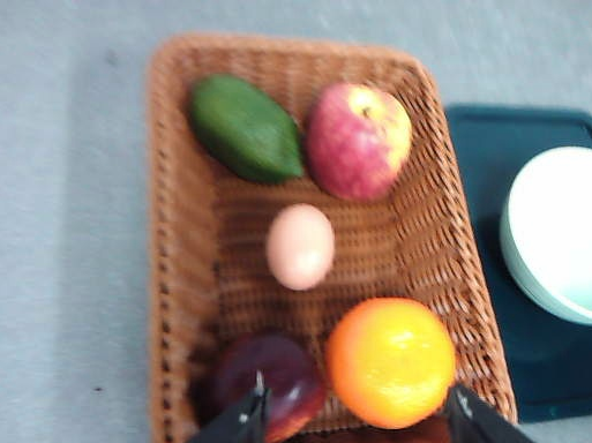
the tan egg located at [300, 241] width (real) ... 4.4 cm
the green avocado located at [239, 124] width (real) ... 5.3 cm
the red-yellow apple located at [360, 129] width (real) ... 6.8 cm
